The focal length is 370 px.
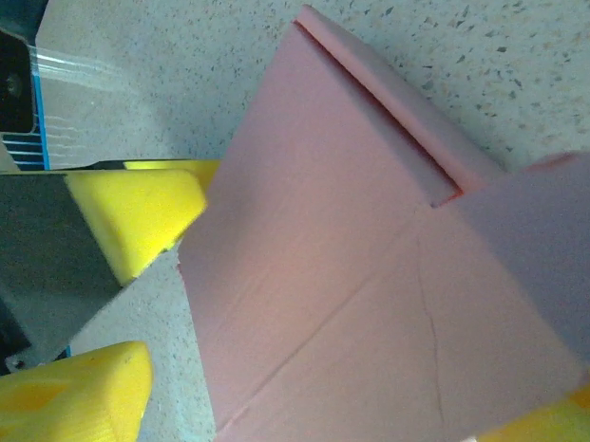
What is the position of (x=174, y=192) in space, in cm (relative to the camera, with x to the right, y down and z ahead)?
(-3.9, -0.9, 11.9)

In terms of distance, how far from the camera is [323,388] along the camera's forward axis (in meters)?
0.121

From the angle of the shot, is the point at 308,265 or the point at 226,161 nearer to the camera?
the point at 308,265

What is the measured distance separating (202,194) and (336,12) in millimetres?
116

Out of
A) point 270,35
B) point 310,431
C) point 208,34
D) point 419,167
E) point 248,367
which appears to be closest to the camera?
point 419,167

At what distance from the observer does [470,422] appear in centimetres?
8.1

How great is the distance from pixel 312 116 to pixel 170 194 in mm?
55

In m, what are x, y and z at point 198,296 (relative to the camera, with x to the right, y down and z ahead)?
(-0.050, 0.039, 0.193)

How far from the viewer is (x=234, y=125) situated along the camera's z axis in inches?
9.46

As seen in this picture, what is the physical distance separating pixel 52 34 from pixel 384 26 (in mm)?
597

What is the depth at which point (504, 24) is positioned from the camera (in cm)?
12.6

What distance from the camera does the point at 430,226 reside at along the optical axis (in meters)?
0.092

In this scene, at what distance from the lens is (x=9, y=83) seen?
0.162 metres

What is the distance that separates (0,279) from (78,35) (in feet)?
1.589

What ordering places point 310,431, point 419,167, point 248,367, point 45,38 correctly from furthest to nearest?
1. point 45,38
2. point 248,367
3. point 310,431
4. point 419,167

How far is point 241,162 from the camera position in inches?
6.39

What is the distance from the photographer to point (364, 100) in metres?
0.116

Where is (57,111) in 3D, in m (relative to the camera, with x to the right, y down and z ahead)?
(-0.362, -0.167, 0.564)

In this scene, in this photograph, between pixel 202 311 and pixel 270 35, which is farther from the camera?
pixel 270 35

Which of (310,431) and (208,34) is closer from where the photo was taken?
(310,431)

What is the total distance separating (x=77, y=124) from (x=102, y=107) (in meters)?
0.099

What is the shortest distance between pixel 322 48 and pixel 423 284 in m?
0.087

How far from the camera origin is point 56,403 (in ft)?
0.206
